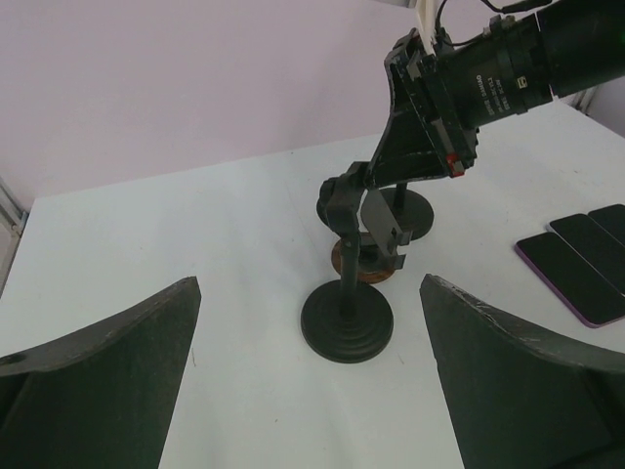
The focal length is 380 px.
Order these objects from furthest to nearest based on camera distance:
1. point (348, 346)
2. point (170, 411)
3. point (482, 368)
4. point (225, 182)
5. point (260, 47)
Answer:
point (225, 182) > point (260, 47) > point (348, 346) > point (170, 411) > point (482, 368)

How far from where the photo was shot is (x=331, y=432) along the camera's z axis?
0.379m

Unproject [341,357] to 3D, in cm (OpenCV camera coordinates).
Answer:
(2.9, 13.5, 42.9)

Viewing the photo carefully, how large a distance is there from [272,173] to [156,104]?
219 mm

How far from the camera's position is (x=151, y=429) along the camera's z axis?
0.359 ft

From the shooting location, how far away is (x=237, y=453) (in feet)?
1.204

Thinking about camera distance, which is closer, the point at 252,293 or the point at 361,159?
the point at 252,293

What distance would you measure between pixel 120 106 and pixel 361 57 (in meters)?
0.405

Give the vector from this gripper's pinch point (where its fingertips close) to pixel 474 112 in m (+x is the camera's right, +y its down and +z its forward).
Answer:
(0.110, -0.103, 0.110)

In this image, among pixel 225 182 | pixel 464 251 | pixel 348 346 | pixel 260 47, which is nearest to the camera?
pixel 348 346

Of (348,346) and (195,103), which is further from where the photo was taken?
(195,103)

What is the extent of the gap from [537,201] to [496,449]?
0.621 metres

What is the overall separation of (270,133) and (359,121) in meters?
0.177

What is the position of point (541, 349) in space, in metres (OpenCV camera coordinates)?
(0.048, 0.024, 0.081)

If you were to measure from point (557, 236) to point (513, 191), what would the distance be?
0.118m

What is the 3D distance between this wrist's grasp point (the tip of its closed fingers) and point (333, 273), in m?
0.376

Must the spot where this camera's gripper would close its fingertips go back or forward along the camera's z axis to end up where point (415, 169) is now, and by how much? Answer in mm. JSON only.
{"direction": "forward", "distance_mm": 163}

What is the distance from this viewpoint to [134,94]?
58.8 centimetres

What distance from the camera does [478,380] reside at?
0.104 m

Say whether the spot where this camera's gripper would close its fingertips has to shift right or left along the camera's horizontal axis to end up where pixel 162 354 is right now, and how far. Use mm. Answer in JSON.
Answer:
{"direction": "left", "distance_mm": 45}

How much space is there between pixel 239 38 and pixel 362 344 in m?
0.481

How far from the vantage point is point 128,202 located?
0.638 meters

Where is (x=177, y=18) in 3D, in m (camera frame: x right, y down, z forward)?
(-0.197, -0.312, 0.537)

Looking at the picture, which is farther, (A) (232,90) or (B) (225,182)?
(B) (225,182)

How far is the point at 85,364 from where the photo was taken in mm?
79

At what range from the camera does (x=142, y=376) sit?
104 millimetres

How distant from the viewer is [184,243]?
1.868ft
